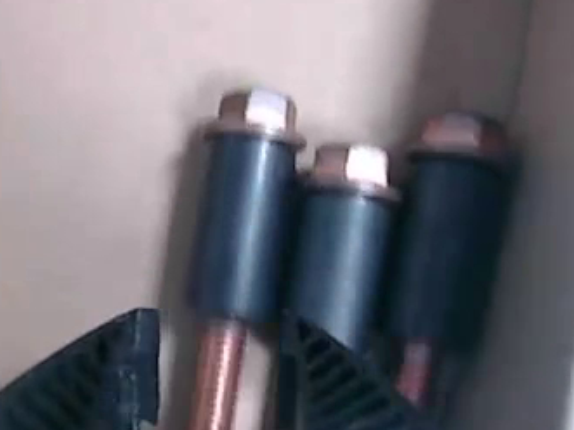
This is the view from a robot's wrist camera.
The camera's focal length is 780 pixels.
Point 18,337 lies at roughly 17.2 centimetres from the camera.
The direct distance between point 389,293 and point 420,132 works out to 4.0 centimetres.
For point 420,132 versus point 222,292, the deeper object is point 420,132.
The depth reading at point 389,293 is 16.4 centimetres.
